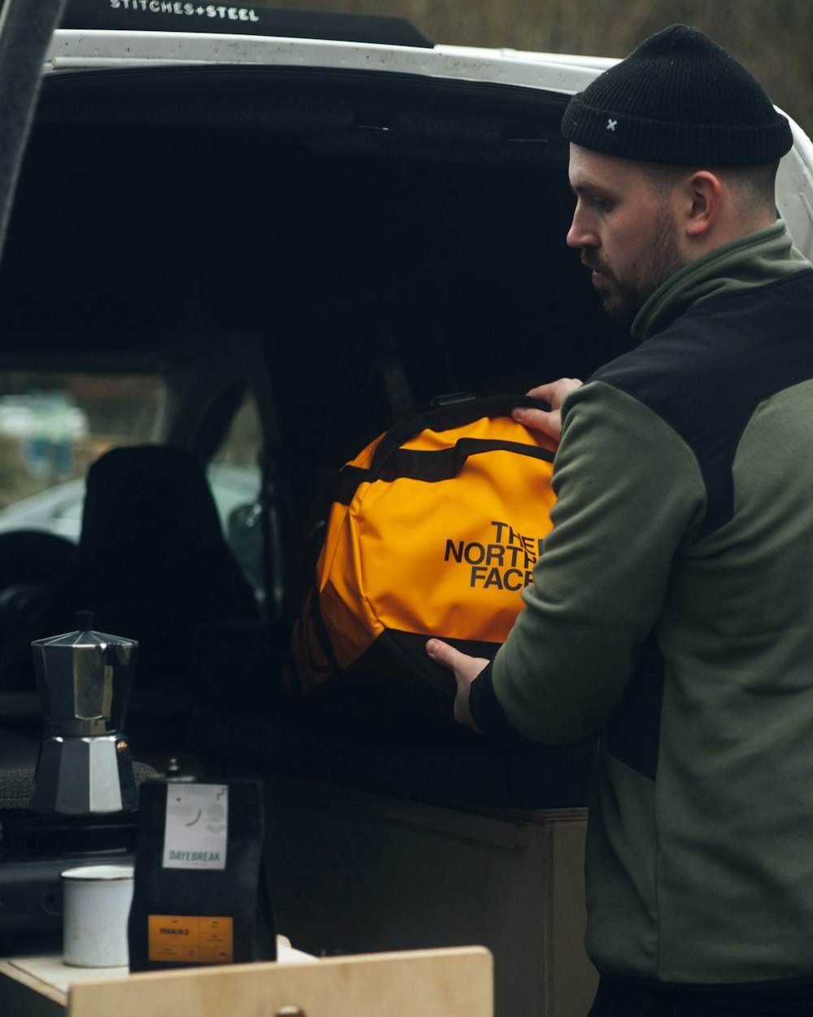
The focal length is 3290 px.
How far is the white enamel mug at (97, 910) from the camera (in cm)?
286.6
